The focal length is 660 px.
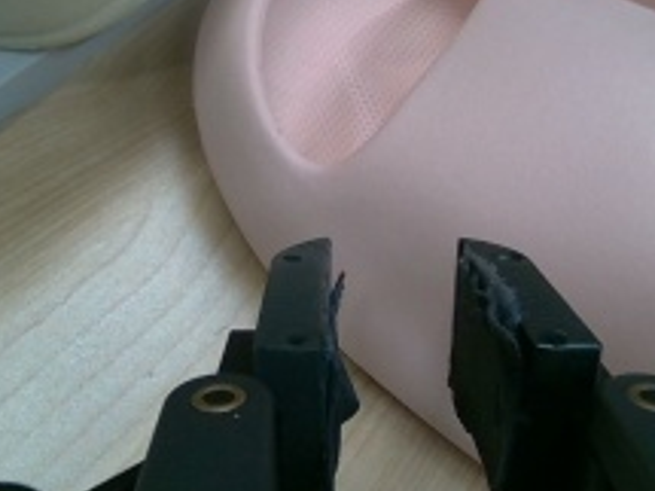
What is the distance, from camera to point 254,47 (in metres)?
0.15

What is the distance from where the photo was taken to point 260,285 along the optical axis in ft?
0.56

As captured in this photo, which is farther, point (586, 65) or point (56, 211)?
point (56, 211)

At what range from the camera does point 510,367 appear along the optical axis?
8.0 centimetres

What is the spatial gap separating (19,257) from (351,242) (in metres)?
0.08

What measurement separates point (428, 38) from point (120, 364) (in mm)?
119

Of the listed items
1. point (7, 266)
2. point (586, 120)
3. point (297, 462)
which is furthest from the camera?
point (7, 266)

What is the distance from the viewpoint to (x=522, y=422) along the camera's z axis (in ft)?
0.25

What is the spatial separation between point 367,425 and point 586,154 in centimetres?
8.2

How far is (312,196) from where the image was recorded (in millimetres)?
148

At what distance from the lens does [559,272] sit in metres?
0.13

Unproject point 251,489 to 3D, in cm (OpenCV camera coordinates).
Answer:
(-0.7, 2.2, 5.9)

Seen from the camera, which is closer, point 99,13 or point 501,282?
point 501,282

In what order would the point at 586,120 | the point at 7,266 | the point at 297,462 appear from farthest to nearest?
1. the point at 7,266
2. the point at 586,120
3. the point at 297,462

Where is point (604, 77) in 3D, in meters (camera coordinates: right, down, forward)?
(0.058, -0.035, 0.139)

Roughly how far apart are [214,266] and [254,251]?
1.1 cm

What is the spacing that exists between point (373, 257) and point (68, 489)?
0.272ft

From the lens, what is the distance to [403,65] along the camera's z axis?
0.606ft

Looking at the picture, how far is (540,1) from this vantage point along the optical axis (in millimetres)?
153

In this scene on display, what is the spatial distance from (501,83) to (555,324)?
0.08m

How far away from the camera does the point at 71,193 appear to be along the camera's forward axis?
0.552 feet

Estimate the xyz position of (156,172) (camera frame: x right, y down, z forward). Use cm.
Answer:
(-4.5, -1.9, 17.7)
